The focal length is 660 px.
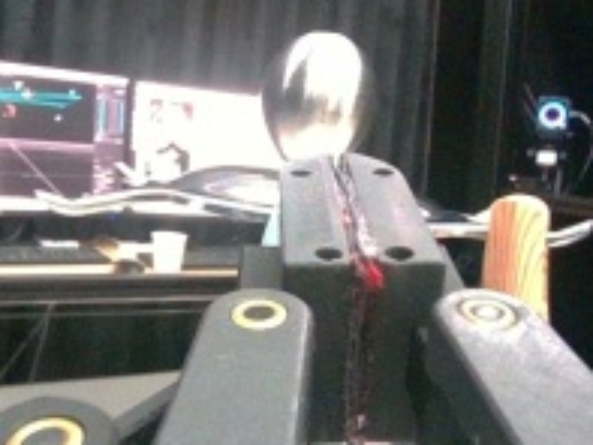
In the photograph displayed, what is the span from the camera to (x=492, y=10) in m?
1.531

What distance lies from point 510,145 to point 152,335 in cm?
119.6

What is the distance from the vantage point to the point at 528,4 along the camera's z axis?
1513 millimetres

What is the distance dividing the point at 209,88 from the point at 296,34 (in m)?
0.685

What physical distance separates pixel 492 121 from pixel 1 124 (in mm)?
1124

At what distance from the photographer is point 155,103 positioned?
64.08 inches

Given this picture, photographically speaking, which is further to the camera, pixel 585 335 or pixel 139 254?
pixel 139 254

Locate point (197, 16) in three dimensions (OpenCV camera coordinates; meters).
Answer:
(-0.321, -0.666, 2.071)

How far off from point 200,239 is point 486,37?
899mm

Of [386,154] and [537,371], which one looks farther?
[386,154]

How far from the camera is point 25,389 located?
1.621m

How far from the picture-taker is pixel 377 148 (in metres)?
2.510

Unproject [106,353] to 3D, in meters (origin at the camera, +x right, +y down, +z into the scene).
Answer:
(-0.573, 0.393, 1.972)

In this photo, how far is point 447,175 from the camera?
1.611 metres

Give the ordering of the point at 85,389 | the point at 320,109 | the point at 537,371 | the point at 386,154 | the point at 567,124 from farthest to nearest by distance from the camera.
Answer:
the point at 386,154, the point at 85,389, the point at 567,124, the point at 320,109, the point at 537,371

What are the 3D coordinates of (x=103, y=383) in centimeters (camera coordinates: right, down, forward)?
(-50.2, 41.8, 170.6)

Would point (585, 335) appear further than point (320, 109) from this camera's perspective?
Yes

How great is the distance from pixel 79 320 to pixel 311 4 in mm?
1317

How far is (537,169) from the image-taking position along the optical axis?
1503 millimetres

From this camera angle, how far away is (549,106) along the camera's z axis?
147.1 cm

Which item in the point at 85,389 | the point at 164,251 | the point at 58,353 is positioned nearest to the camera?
the point at 164,251

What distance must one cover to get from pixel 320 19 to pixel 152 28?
631 mm

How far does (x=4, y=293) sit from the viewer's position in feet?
3.366
